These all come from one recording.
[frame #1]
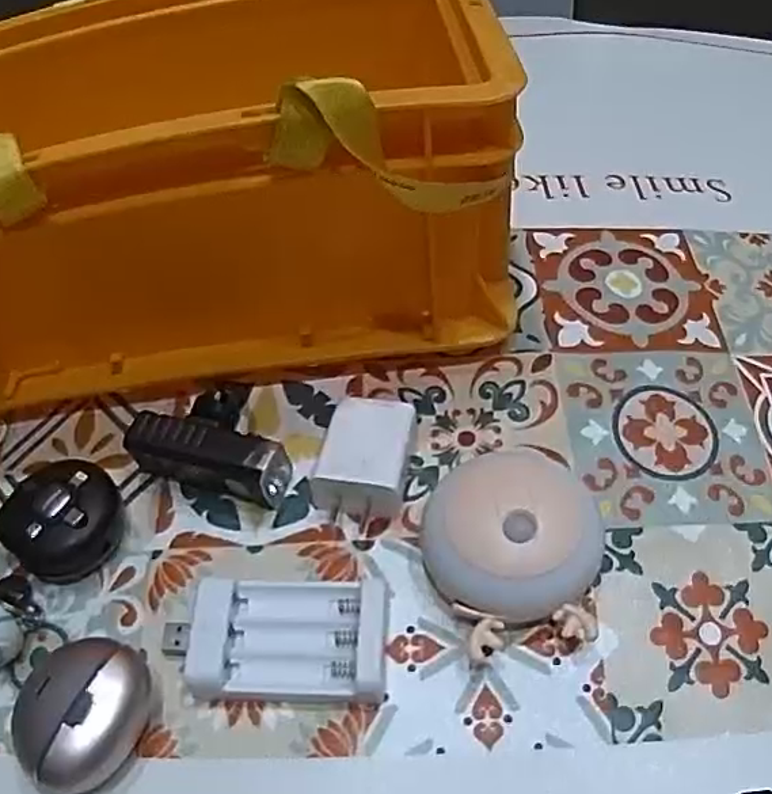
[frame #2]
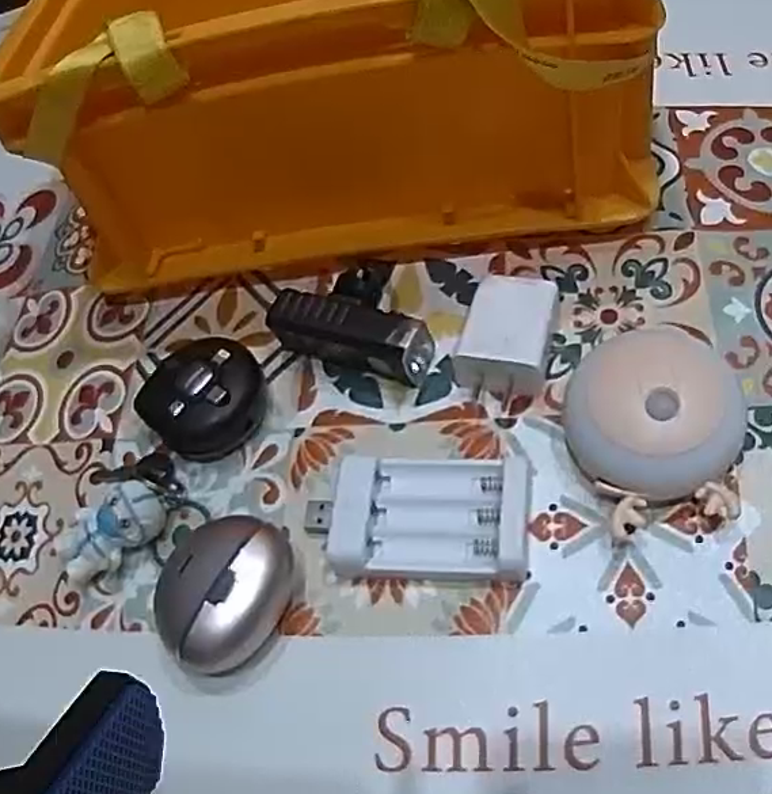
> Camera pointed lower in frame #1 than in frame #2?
No.
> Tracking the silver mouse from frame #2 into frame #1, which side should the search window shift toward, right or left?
Left.
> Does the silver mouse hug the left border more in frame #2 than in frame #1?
No.
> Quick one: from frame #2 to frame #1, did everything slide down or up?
Down.
